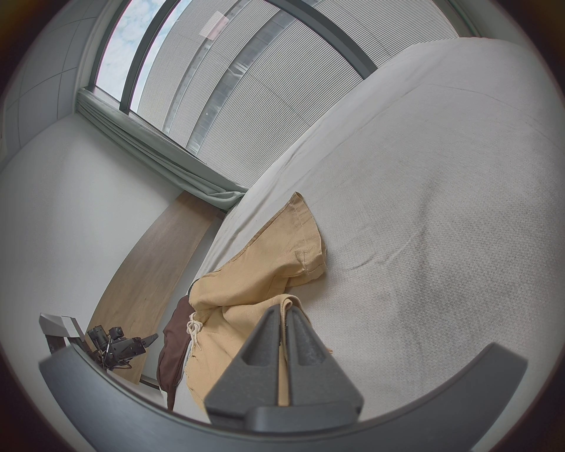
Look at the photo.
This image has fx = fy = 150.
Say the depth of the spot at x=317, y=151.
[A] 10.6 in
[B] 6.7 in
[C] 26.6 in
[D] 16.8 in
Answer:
D
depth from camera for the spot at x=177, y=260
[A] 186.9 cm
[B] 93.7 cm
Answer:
B
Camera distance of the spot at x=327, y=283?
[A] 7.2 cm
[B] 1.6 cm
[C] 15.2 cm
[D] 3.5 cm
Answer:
C
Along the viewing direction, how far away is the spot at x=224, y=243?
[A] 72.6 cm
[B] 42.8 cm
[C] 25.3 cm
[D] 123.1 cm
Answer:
A
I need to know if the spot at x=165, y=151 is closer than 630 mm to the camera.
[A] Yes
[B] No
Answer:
B
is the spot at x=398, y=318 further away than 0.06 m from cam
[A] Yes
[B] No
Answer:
A
